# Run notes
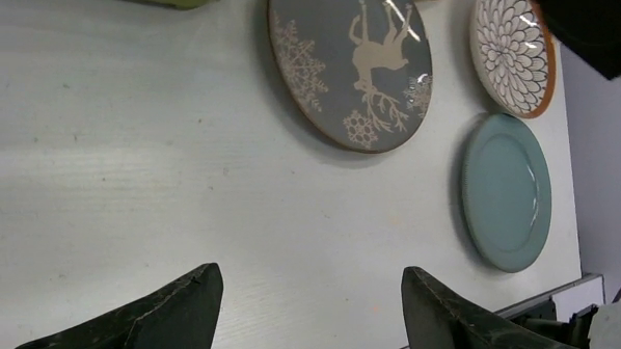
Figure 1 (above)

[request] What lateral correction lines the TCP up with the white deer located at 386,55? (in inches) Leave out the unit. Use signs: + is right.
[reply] 2.8
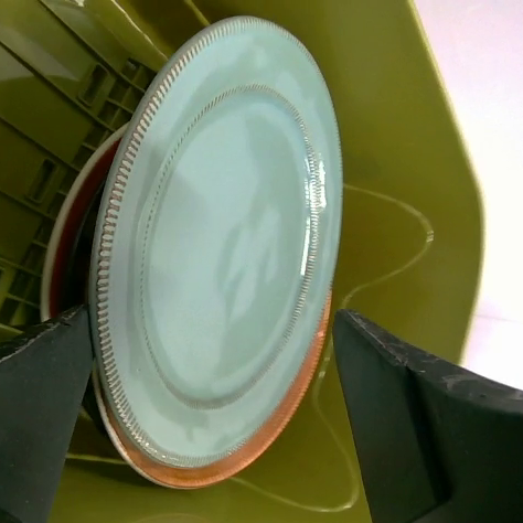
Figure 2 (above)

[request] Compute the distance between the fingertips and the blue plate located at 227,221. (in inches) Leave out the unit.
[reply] 3.0
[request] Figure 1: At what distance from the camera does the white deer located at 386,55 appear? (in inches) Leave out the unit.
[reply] 17.6
